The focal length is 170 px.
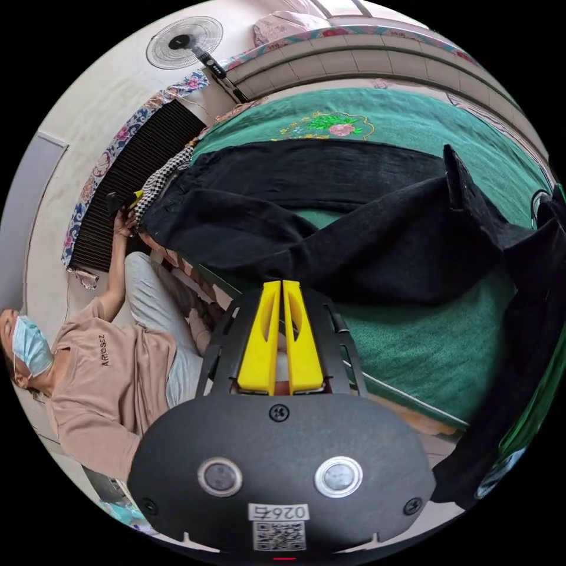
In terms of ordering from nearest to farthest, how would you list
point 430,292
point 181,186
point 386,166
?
point 430,292
point 386,166
point 181,186

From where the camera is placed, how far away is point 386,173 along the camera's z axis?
197mm

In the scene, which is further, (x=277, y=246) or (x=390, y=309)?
(x=277, y=246)

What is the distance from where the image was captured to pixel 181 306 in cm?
49.6

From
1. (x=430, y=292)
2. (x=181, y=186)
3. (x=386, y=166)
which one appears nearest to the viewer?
(x=430, y=292)

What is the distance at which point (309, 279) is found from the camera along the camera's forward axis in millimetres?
197

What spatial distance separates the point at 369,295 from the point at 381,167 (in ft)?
0.700

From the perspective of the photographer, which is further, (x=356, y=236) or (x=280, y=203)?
(x=280, y=203)

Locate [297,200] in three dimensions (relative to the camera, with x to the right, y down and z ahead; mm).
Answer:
(23, -150, 269)

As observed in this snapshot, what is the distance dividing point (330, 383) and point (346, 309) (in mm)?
147

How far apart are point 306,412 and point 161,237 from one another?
0.518 metres

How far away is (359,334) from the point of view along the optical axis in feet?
0.576

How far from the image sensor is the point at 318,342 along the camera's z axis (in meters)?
0.075

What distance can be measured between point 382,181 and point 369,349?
0.238 metres

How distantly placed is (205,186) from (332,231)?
17.40 inches

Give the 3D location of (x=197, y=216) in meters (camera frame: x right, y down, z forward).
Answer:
(-0.203, -0.164, 0.341)

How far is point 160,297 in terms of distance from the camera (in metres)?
0.425

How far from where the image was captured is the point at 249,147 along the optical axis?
1.236 feet

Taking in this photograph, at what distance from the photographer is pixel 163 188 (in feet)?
1.783

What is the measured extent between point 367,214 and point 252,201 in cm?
19.8

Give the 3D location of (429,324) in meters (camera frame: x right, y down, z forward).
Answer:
(0.167, 0.043, 0.144)

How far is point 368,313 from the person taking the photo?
180 millimetres
